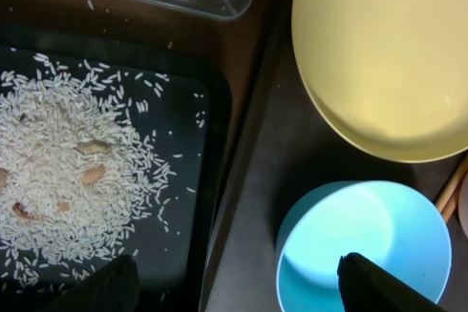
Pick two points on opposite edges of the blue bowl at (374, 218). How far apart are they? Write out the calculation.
Actual size: about 11.6 cm
Opposite edges: (279, 256), (451, 256)
Size in the image = 451 - 279 = 172 px
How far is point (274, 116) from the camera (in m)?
0.22
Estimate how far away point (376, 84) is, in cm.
22.7
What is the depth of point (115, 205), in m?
0.21
